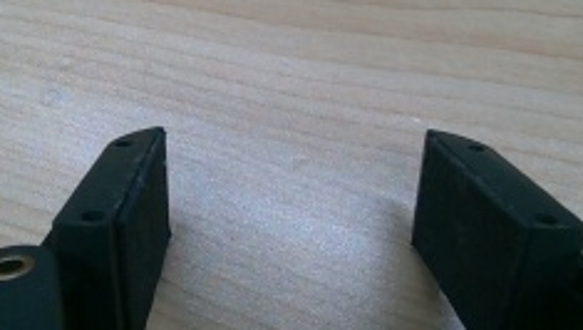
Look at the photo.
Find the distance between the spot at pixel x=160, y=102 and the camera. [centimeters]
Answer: 12.9 cm
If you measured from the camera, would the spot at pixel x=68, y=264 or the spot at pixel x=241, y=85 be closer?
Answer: the spot at pixel x=68, y=264
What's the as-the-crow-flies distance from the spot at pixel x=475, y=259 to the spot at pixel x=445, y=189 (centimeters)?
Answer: 1.3 cm
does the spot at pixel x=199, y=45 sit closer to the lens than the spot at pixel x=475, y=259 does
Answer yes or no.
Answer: no
